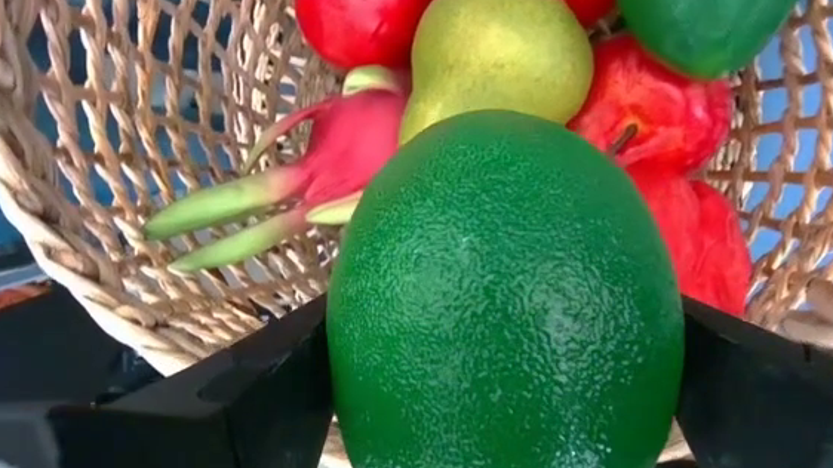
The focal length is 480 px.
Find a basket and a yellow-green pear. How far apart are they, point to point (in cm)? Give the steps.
Basket: at (135, 79), depth ≈ 22.7 cm
Yellow-green pear: at (500, 57), depth ≈ 19.3 cm
Gap across the image ≈ 17.1 cm
Depth gap = 22.7 - 19.3 = 3.4 cm
Distance = √(gap across the image² + depth gap²) = √(17.1² + 3.4²) = 17.4 cm
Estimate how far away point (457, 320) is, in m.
0.075
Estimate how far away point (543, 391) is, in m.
0.073
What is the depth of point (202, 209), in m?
0.218
